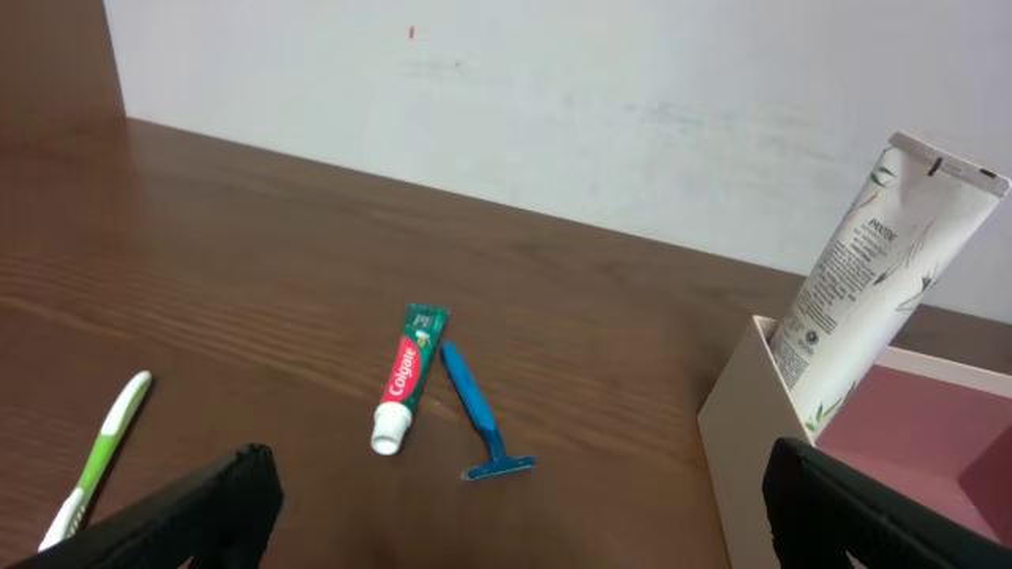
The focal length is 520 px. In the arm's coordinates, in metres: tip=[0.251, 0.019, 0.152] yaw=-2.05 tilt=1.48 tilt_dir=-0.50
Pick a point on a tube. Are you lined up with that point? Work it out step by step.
Tube: at (862, 261)
Where the gripper would land, going straight down: below the image
Offset right in the image ~ 0.174 m
Offset up in the image ~ 0.153 m
Image right, in the arm's axes = (cos(yaw), sin(yaw)) = (cos(-2.05), sin(-2.05)) = (-0.461, -0.887)
Image up, in the arm's axes = (-sin(yaw), cos(yaw)) = (0.887, -0.461)
Move = offset right * image right + offset up * image up = 0.174 * (-0.461, -0.887) + 0.153 * (0.887, -0.461) = (0.055, -0.225) m
Goal = tip + move = (0.251, 0.019) + (0.055, -0.225) = (0.306, -0.206) m
Length of the move = sqrt(0.055**2 + (-0.225)**2) = 0.232 m
Lined up (within 0.02 m)? 0.232 >= 0.02, so no
